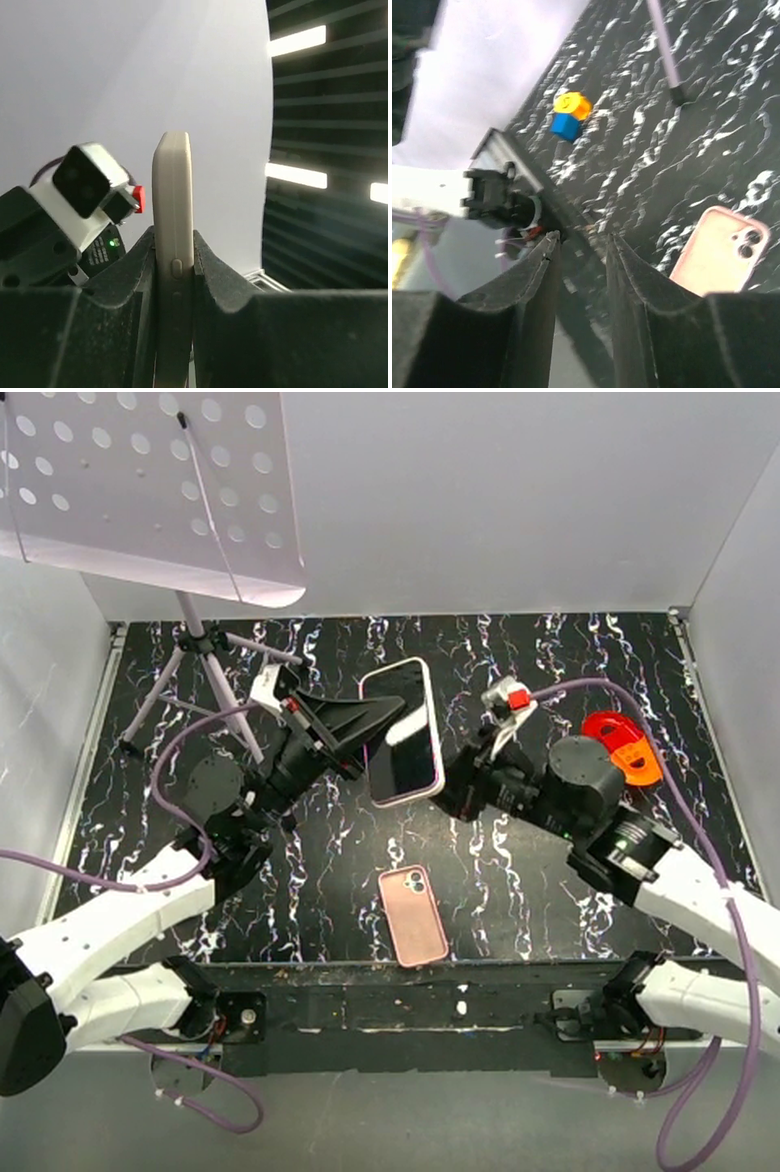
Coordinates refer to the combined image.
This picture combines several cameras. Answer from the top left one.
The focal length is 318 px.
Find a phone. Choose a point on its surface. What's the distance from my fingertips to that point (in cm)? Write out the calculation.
Where the fingertips would meet: at (174, 235), depth ≈ 14.9 cm
Phone: at (172, 243), depth ≈ 9.7 cm
Ahead = object depth − fingertip depth = 9.7 − 14.9 = -5.2 cm
Right of the fingertips ≈ 0.0 cm
Down from the fingertips ≈ -0.4 cm
Distance = √(ahead² + right² + down²) = √((-5.2)² + 0.0² + (-0.4)²) = 5.2 cm
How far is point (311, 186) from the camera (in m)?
2.575
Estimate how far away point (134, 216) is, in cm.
75.9
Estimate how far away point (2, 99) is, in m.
0.595
